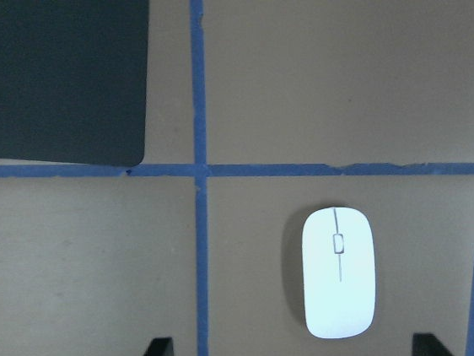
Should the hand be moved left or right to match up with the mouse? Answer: right
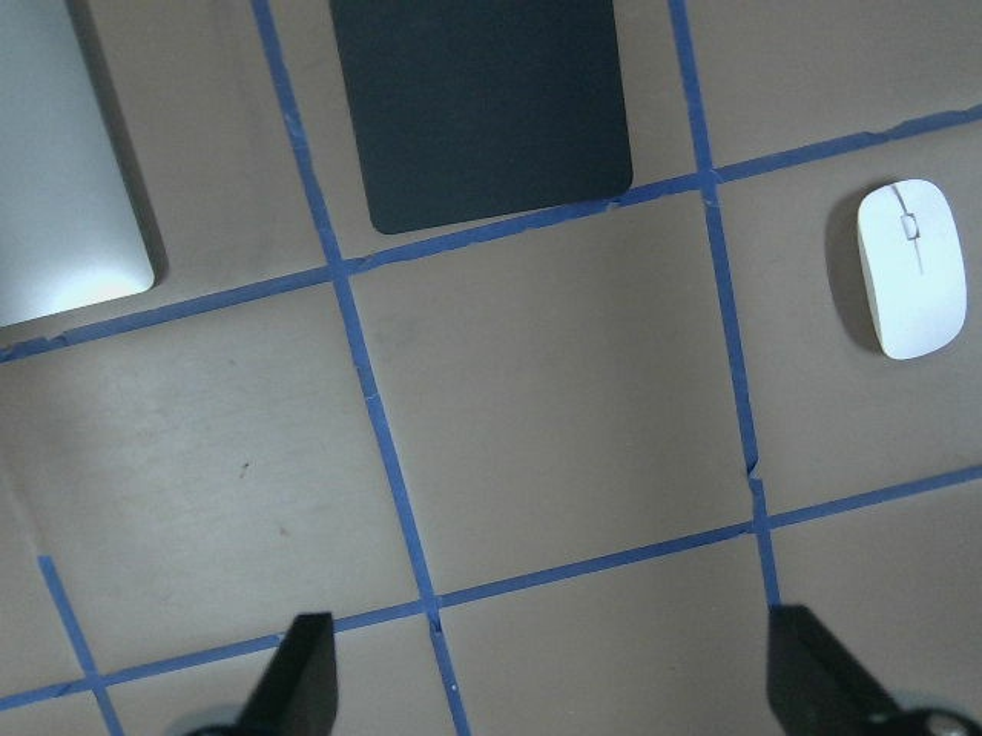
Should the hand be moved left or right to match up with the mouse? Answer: right
